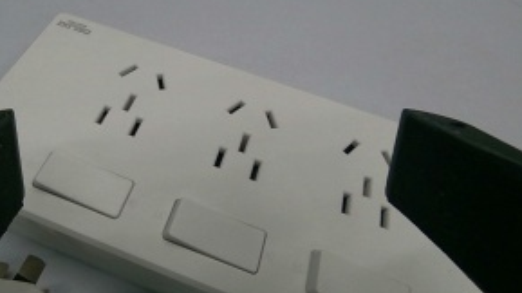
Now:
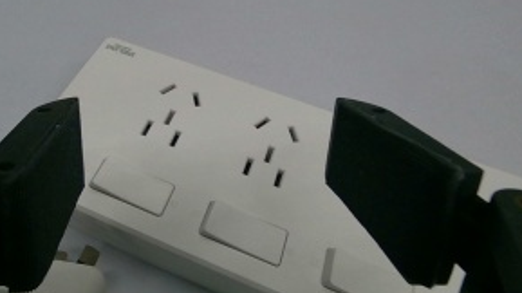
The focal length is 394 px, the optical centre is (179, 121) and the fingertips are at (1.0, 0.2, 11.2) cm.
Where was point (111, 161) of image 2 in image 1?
[58, 155]
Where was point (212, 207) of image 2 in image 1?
[177, 205]
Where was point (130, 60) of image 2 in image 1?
[86, 39]
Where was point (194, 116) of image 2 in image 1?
[158, 101]
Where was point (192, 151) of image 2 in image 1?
[155, 140]
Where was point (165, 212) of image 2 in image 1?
[122, 213]
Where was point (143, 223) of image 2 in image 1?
[96, 227]
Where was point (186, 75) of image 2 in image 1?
[150, 54]
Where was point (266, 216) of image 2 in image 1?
[241, 214]
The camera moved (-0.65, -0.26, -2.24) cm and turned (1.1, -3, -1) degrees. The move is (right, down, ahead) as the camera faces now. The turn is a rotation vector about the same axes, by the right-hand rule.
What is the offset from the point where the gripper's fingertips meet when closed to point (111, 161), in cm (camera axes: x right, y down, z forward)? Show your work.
In image 1: (58, 155)
Lens distortion: small
Corrected for the turn = (58, 155) rotated by (-1.1, 3, 1) degrees = (79, 160)
Parallax in x = 79 - 111 = -32 px
Pixels from centre = 79 - 179 = -100 px
Depth = (focal length · move right - pixels from centre · move ahead) / parallax = (394 · (-0.65) - (-100) · (-2.24)) / (-32) = (-256.1 - 224) / (-32) = -480.1 / (-32) = 15.0 cm
Right of the camera = (x - centre x) · depth / focal length = (111 - 179) · 15.0 / 394 = -2.6 cm
Down from the camera = (y - centre y) · depth / focal length = (161 - 121) · 15.0 / 394 = 1.5 cm
Offset = (right, down, depth) - fingertips = (-2.6, 1.5, 15.0) - (1.0, 0.2, 11.2) = (-3.6, 1.3, 3.8) cm
Between the fingers? no
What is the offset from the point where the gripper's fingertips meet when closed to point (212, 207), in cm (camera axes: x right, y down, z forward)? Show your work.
In image 1: (177, 205)
Lens distortion: small
Corrected for the turn = (177, 205) rotated by (-1.1, 3, 1) degrees = (196, 213)
Parallax in x = 196 - 212 = -16 px
Pixels from centre = 196 - 179 = 17 px
Depth = (focal length · move right - pixels from centre · move ahead) / parallax = (394 · (-0.65) - 17 · (-2.24)) / (-16) = (-256.1 - (-38.08)) / (-16) = -218.02 / (-16) = 13.6 cm
Right of the camera = (x - centre x) · depth / focal length = (212 - 179) · 13.6 / 394 = 1.1 cm
Down from the camera = (y - centre y) · depth / focal length = (207 - 121) · 13.6 / 394 = 3.0 cm
Offset = (right, down, depth) - fingertips = (1.1, 3.0, 13.6) - (1.0, 0.2, 11.2) = (0.1, 2.8, 2.4) cm
Between the fingers? no
